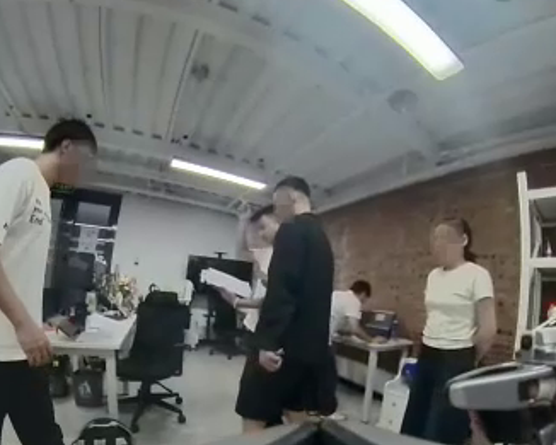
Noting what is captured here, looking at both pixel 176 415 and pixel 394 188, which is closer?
pixel 176 415

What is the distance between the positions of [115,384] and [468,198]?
319.2 cm

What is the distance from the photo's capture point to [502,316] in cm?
157.7

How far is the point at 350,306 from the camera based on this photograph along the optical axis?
2.167m

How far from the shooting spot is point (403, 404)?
130.0cm

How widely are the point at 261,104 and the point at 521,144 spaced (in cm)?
239.1

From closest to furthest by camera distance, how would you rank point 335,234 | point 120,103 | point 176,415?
point 176,415
point 120,103
point 335,234

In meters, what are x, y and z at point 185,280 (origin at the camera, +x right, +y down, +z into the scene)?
(-1.702, 0.987, 4.512)

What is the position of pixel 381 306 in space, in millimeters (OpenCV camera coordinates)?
(1231, 956, 2784)

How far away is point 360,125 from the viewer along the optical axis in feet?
8.638

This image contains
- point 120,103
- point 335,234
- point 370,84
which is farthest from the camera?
point 335,234

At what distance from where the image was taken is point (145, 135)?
3177 millimetres

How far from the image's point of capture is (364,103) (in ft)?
6.765

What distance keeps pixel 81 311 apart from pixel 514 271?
326.5 cm

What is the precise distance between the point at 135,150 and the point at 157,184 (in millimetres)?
1313

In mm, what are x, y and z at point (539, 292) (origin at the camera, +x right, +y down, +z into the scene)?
(2015, 393, 1361)

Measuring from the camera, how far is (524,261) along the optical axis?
1.132 meters

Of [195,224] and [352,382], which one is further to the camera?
[195,224]

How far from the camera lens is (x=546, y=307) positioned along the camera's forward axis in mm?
1314

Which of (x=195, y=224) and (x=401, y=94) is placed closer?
(x=401, y=94)

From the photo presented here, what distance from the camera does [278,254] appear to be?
1065 mm

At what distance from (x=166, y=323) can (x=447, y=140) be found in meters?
3.350

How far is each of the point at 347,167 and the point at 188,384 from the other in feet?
11.041
